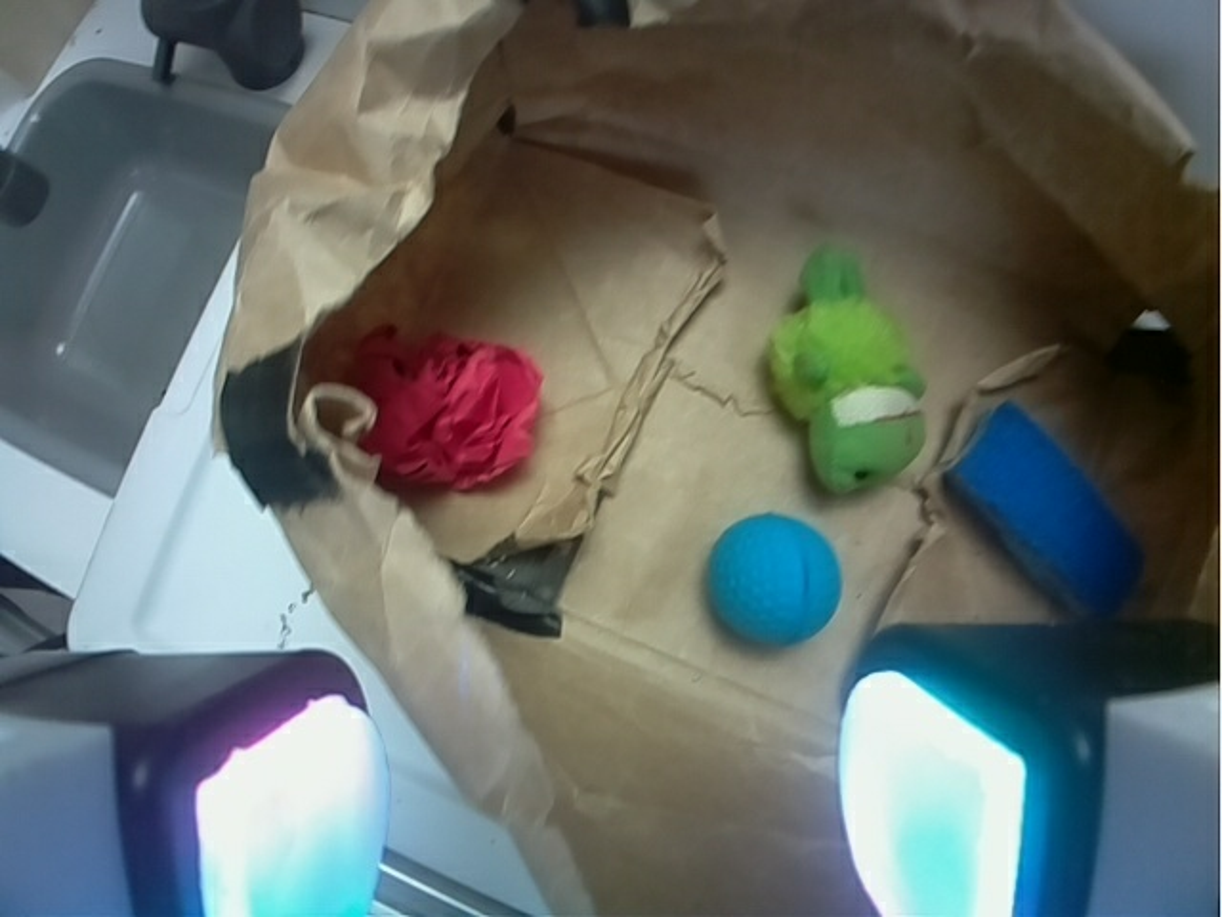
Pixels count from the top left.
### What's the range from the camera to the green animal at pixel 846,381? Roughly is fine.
approximately 0.19 m

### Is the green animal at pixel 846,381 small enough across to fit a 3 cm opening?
no

